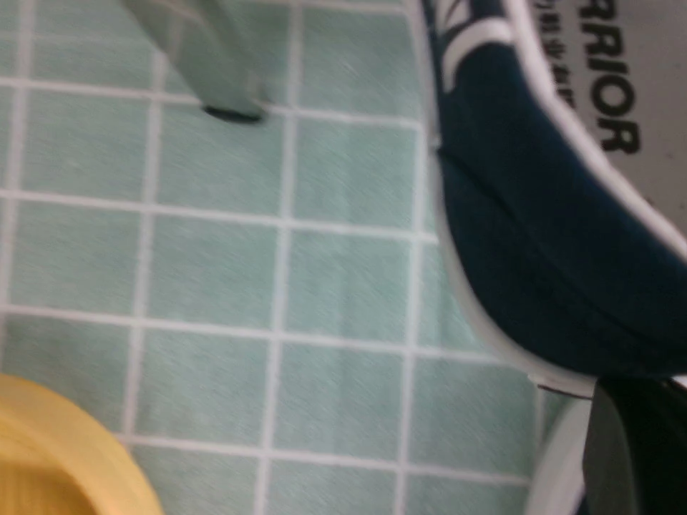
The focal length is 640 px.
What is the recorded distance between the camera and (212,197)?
240 millimetres

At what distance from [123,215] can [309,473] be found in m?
0.114

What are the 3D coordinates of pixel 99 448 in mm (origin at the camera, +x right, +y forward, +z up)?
(-76, 208, -60)

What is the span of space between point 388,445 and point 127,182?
134 mm

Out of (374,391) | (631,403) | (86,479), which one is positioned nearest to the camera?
(631,403)

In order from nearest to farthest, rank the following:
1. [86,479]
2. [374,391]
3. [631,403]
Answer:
[631,403] → [86,479] → [374,391]

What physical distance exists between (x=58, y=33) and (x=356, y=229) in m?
0.131

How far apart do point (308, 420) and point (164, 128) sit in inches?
4.66

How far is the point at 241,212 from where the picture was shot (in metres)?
0.239

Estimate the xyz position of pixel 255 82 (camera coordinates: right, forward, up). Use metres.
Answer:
(-0.031, 0.233, 0.062)

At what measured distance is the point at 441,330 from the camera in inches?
9.12

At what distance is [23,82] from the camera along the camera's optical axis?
246 millimetres

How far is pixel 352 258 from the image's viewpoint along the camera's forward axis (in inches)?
9.26

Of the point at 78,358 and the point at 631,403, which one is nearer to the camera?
the point at 631,403

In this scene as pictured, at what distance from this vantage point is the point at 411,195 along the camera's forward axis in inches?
9.29

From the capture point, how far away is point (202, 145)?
0.791ft

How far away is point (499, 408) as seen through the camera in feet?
0.749

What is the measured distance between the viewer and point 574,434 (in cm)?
22.4

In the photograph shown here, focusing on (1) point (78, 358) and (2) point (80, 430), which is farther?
(1) point (78, 358)

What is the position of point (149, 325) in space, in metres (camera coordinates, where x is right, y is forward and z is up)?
(-0.069, 0.237, -0.024)

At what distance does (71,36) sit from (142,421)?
14.3 centimetres

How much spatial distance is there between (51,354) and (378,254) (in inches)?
4.77
